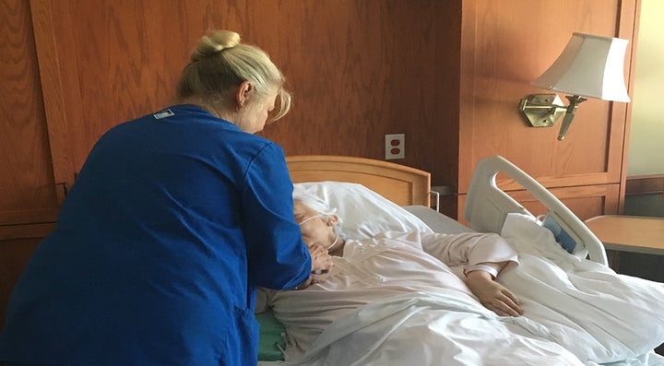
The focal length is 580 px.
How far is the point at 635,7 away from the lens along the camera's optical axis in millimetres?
2383

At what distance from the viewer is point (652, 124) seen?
108 inches

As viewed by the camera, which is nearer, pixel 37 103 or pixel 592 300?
pixel 592 300

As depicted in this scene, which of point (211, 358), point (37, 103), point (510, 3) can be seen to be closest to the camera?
point (211, 358)

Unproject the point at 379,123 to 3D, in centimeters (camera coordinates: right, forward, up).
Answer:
(20, 247, 25)

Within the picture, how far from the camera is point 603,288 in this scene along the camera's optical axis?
142 cm

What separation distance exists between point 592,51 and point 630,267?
1.20 m

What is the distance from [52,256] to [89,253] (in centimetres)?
9

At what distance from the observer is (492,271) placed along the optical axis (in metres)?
1.54

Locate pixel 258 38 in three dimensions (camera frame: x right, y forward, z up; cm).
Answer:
(-28, 227, 56)

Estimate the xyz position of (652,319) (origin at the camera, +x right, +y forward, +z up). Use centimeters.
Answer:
(72, 132, -31)

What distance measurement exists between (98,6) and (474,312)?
1666mm

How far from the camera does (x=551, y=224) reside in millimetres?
1701

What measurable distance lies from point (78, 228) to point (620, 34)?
2.23m

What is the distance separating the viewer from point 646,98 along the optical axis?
2.72m

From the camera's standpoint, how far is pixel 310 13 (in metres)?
2.30

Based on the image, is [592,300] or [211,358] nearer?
[211,358]

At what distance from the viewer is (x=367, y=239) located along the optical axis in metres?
1.79

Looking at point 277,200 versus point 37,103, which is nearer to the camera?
point 277,200

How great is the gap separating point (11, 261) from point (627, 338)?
6.37 feet

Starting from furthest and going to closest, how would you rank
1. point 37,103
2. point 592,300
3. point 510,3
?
1. point 510,3
2. point 37,103
3. point 592,300

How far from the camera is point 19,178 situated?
6.48ft

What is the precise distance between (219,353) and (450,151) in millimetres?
1590
